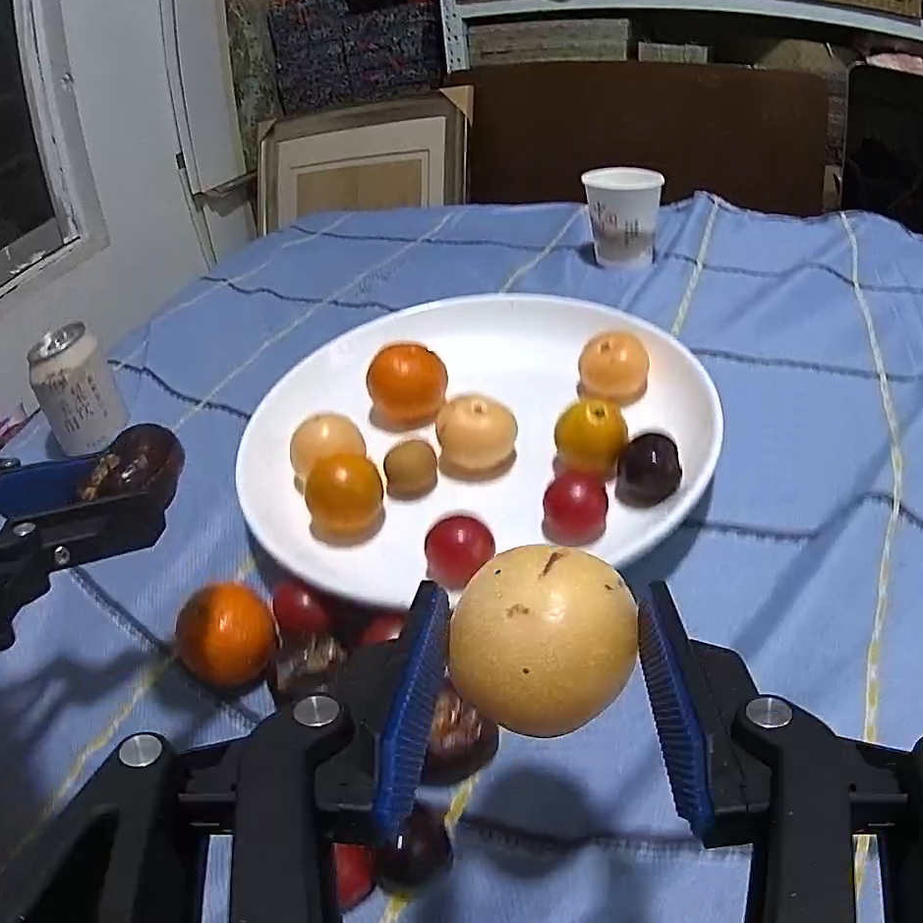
Input: Which direction, left or right, would you tug the paper cup to get it nearer the middle of the image?
Output: left
Input: Which way, right or left, should the robot turn its wrist to bring the paper cup to the middle of the picture?
Output: right
Input: If this image were a map with north pointing up, which of the pale round fruit at <544, 637> or the paper cup would lie further north?
Output: the paper cup
